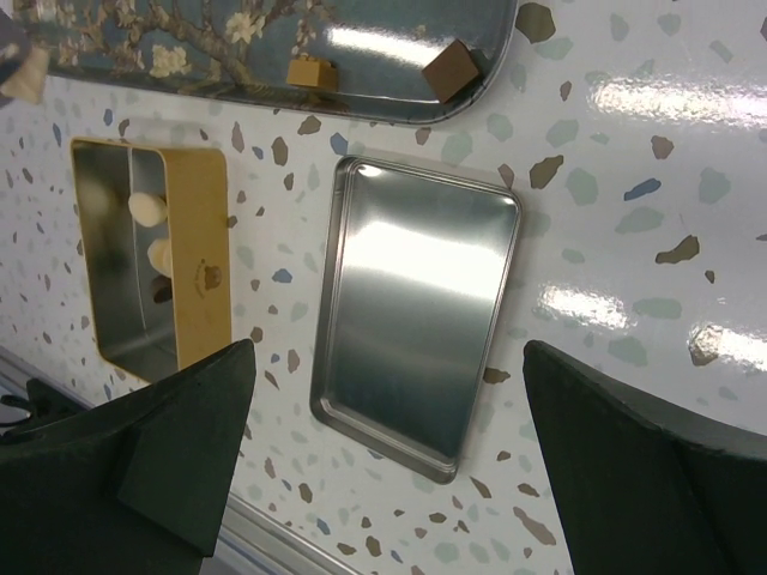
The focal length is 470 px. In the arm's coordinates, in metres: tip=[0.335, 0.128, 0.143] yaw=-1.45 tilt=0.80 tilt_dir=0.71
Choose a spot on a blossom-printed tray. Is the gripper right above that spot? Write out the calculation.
Blossom-printed tray: pixel (222, 48)
Going straight down, the gripper lands at: (510, 279)
Gap right in the image ≈ -0.203 m
Gap up in the image ≈ 0.140 m
Image right, in the arm's axes = (cos(yaw), sin(yaw)) = (cos(-1.45), sin(-1.45)) = (0.121, -0.993)
Image up, in the arm's axes = (-sin(yaw), cos(yaw)) = (0.993, 0.121)
Move = gap right × image right + gap up × image up = -0.203 × (0.121, -0.993) + 0.140 × (0.993, 0.121) = (0.114, 0.219) m
Target = tip + move = (0.335, 0.128) + (0.114, 0.219) = (0.449, 0.347) m
Length of the move = √(0.114² + 0.219²) = 0.247 m
Lined up (within 0.02 m)? 0.247 ≥ 0.02, so no
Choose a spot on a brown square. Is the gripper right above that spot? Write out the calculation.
Brown square: pixel (451, 71)
Going straight down, the gripper lands at: (510, 279)
Gap right in the image ≈ -0.028 m
Gap up in the image ≈ 0.105 m
Image right, in the arm's axes = (cos(yaw), sin(yaw)) = (cos(-1.45), sin(-1.45)) = (0.121, -0.993)
Image up, in the arm's axes = (-sin(yaw), cos(yaw)) = (0.993, 0.121)
Move = gap right × image right + gap up × image up = -0.028 × (0.121, -0.993) + 0.105 × (0.993, 0.121) = (0.101, 0.041) m
Target = tip + move = (0.335, 0.128) + (0.101, 0.041) = (0.436, 0.169) m
Length of the move = √(0.101² + 0.041²) = 0.109 m
Lined up (within 0.02 m)? 0.109 ≥ 0.02, so no
